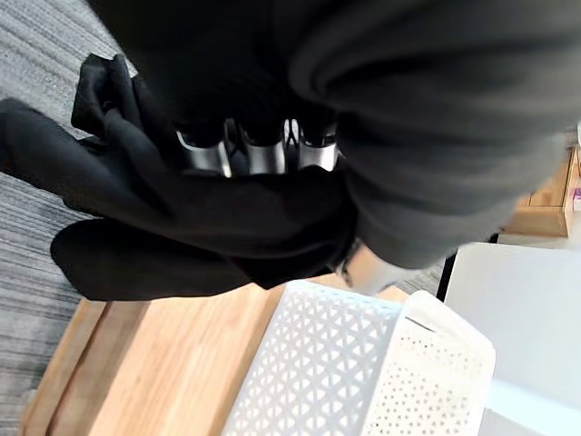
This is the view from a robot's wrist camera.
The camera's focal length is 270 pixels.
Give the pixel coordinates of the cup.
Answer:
I can't see the cup here.
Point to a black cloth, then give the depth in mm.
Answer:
(136, 227), 104 millimetres
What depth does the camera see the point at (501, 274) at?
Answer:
About 1500 millimetres.
